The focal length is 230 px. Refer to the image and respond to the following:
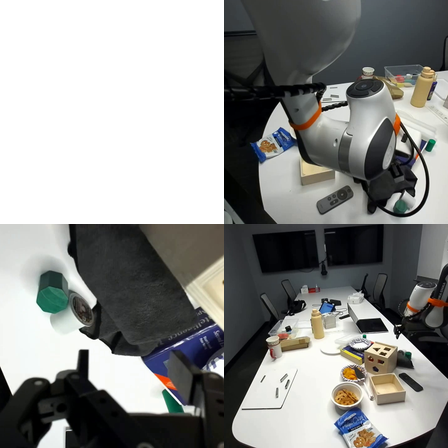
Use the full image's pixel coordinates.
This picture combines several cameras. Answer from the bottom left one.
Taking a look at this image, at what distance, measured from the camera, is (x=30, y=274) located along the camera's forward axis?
290 millimetres

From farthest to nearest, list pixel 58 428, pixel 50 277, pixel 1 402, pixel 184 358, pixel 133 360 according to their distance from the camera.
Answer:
1. pixel 1 402
2. pixel 58 428
3. pixel 133 360
4. pixel 50 277
5. pixel 184 358

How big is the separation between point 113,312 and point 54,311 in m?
0.084

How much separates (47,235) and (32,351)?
0.202 meters

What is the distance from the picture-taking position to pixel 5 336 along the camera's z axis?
35.4 cm

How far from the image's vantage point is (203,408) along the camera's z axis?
0.097 meters

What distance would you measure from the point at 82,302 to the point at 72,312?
0.033m

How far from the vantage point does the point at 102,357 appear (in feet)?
1.392

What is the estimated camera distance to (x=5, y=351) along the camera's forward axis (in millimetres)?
378

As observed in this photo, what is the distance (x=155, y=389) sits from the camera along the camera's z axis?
0.525 meters

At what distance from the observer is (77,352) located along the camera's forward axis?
405mm

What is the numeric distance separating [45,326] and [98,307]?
0.091m

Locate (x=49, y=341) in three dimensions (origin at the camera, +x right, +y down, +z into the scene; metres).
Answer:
(-0.105, 0.009, 0.376)

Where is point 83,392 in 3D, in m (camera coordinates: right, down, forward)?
(-0.013, 0.026, 0.104)

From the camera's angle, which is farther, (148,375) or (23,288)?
(148,375)

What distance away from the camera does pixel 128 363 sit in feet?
1.468

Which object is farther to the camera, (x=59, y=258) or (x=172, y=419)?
(x=59, y=258)
